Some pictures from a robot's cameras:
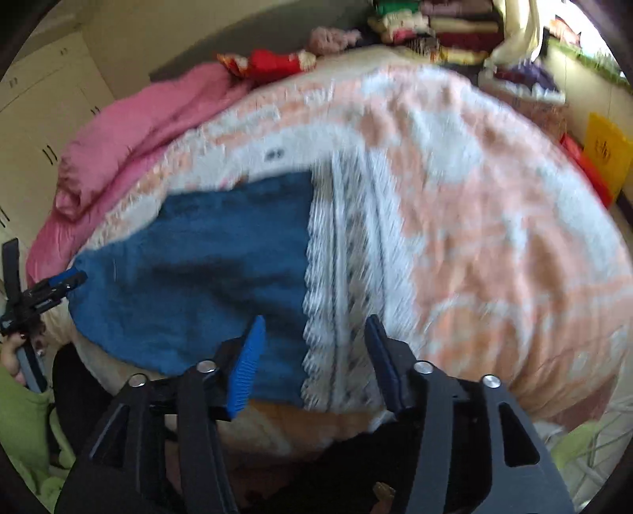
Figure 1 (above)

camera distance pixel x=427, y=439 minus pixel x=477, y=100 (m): -0.237
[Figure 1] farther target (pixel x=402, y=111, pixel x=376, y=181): pixel x=402, y=111
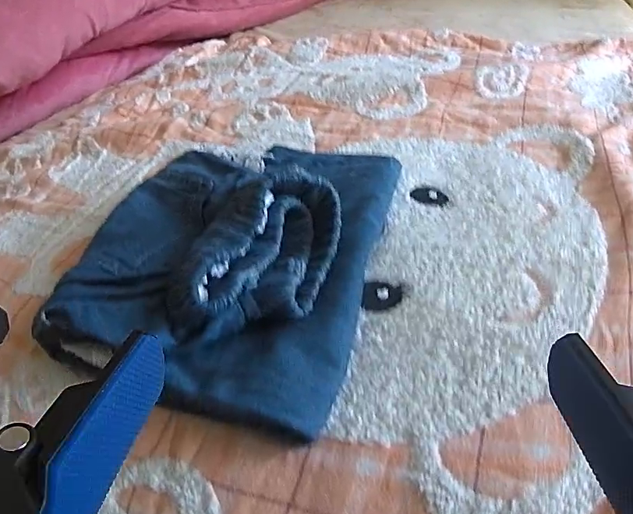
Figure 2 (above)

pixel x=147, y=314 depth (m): 0.242
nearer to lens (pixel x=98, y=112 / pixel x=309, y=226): pixel x=309, y=226
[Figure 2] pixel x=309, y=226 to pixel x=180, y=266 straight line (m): 0.082
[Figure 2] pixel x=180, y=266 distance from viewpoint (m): 0.243
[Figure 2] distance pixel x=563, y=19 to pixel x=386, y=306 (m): 0.786
